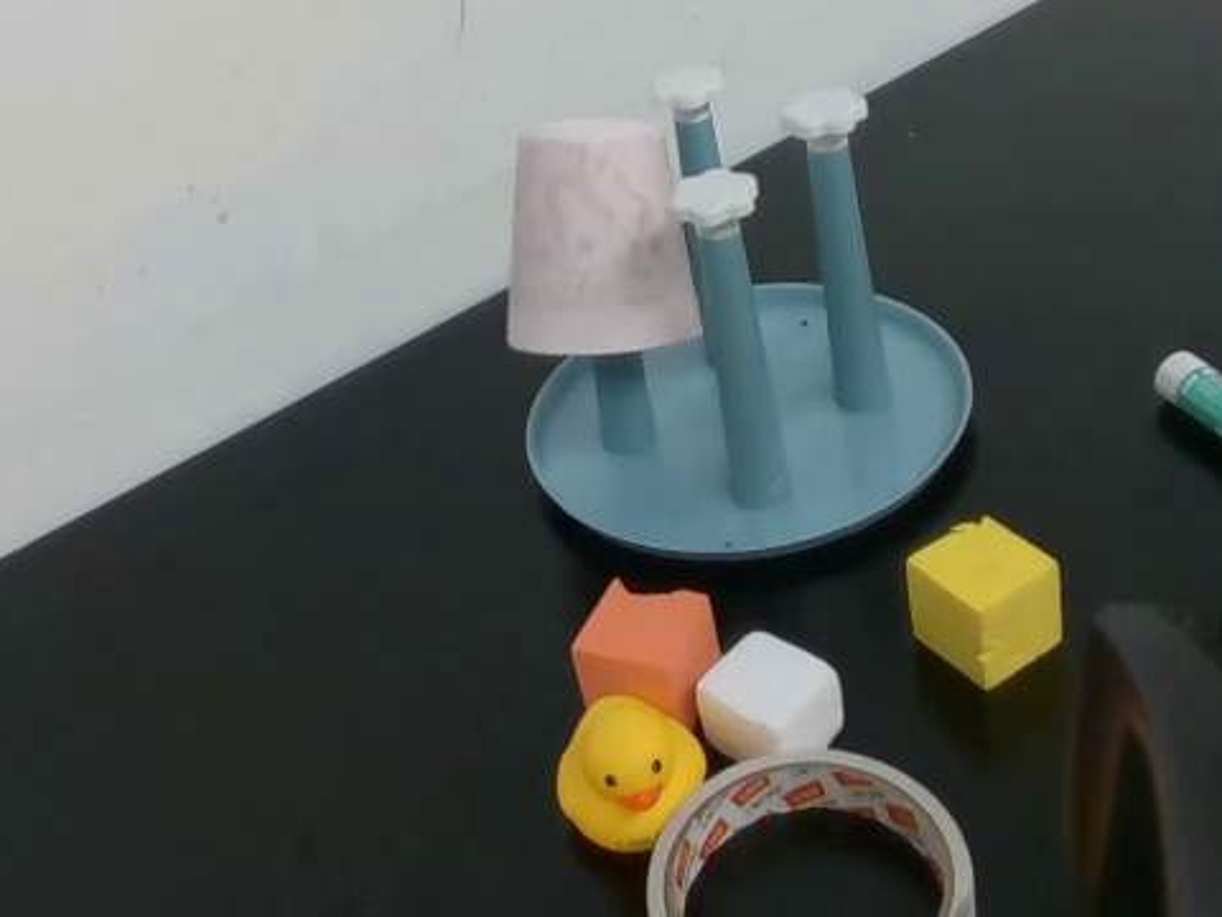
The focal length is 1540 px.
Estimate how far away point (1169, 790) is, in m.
0.088
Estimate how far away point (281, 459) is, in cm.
73.2
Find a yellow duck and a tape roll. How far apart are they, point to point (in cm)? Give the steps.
Yellow duck: at (630, 770), depth ≈ 47.4 cm
Tape roll: at (849, 783), depth ≈ 47.5 cm
Difference across the image ≈ 6.7 cm
Depth difference = 47.5 − 47.4 = 0.1 cm
Total distance = √(difference across the image² + depth difference²) = √(6.7² + 0.1²) = 6.7 cm
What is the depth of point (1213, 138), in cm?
82.8
